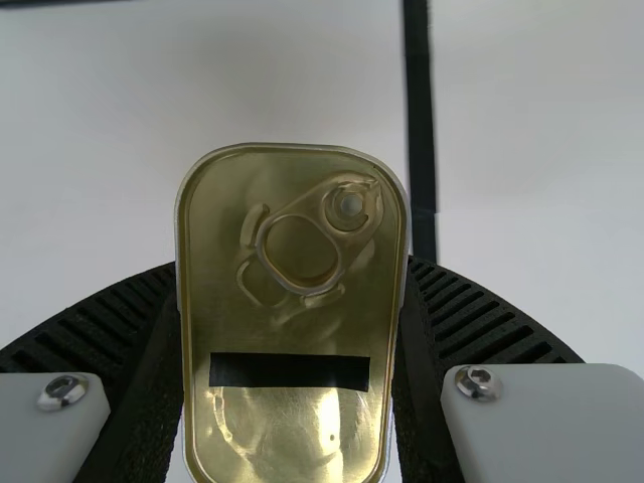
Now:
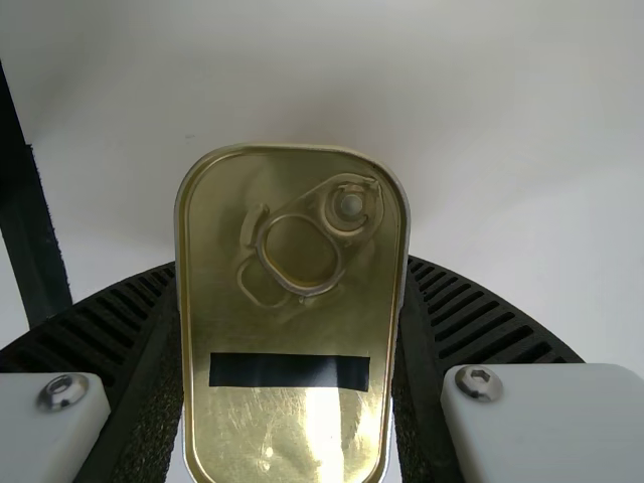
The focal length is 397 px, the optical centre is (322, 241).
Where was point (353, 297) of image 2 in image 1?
moved
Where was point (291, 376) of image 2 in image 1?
moved
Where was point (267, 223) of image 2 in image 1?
moved
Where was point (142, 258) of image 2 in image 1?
[487, 25]
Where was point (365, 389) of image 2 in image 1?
moved
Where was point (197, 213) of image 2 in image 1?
moved
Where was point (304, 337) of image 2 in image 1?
moved
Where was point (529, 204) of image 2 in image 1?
out of view
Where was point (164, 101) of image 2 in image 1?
out of view
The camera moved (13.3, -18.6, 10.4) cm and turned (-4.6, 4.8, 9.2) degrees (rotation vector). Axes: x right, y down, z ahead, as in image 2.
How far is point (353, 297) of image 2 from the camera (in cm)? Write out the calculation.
Match in image 1: it moved, so can't triangulate
Depth by eye: about 9.1 cm
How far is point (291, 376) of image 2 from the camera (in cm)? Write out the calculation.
Match in image 1: it moved, so can't triangulate
Depth by eye: about 9.3 cm
